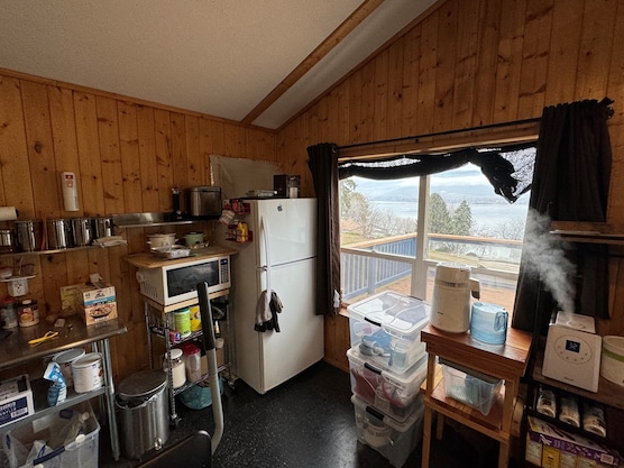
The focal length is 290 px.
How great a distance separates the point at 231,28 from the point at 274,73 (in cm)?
51

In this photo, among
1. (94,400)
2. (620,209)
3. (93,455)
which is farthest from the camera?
(94,400)

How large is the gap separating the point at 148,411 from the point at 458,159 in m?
2.52

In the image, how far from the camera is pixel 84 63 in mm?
1717

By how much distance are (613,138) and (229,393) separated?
293 cm

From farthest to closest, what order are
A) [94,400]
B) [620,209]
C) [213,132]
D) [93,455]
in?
[213,132] > [94,400] > [93,455] > [620,209]

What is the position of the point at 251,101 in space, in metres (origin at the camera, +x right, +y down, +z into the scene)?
(-0.50, -1.10, 2.46)

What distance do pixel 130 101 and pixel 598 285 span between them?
304cm

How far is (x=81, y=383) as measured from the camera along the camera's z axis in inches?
66.5

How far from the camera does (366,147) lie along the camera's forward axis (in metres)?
2.36

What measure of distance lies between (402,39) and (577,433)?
249 centimetres

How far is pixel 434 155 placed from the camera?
2045mm

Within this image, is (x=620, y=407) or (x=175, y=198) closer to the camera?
(x=620, y=407)

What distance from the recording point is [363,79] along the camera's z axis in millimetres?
2345

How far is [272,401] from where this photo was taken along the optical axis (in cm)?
231

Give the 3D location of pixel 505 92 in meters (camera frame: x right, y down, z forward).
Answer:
(1.13, -0.82, 1.70)

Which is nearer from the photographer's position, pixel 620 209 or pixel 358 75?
pixel 620 209

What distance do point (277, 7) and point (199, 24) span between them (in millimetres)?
444

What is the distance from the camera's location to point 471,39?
1.81 metres

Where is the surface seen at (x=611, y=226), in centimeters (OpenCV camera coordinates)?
(135, -4, 131)

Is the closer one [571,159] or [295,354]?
[571,159]

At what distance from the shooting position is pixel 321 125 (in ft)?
8.66

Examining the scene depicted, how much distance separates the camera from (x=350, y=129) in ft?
8.03
